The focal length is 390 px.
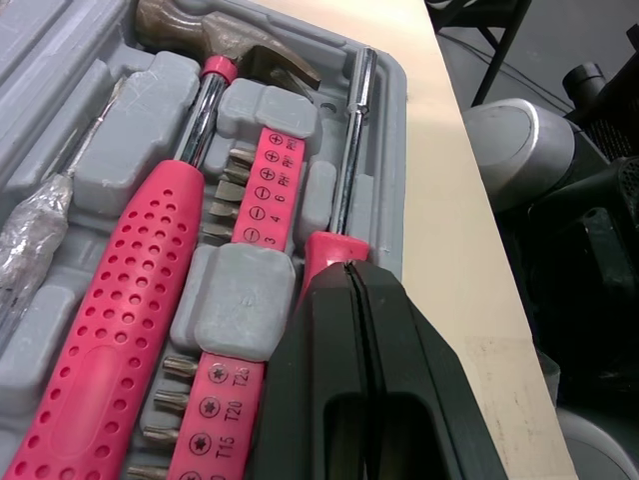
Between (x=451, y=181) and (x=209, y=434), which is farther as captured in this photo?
(x=451, y=181)

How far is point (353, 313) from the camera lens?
72 millimetres

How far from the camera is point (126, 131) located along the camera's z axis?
11.9 cm

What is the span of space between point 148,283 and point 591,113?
565 millimetres

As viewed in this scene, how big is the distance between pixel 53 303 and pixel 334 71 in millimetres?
134

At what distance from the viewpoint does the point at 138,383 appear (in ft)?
0.288

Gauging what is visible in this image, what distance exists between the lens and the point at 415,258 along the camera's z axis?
140mm

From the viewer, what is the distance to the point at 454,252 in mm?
147

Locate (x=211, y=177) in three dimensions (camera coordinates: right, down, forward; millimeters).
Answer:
(-33, -20, 127)

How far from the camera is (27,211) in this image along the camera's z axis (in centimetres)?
10.2

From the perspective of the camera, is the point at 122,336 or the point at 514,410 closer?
the point at 122,336

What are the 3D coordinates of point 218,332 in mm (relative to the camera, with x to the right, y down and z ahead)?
(-23, 22, 95)

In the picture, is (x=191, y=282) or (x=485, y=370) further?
(x=485, y=370)

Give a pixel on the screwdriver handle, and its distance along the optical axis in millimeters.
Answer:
(322, 250), 110 millimeters

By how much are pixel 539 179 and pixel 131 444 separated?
0.306 meters

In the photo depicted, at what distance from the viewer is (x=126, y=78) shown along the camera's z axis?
13.3cm

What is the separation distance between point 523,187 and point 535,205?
0.016 metres

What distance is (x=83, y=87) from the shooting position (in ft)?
0.405

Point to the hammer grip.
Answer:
(111, 339)
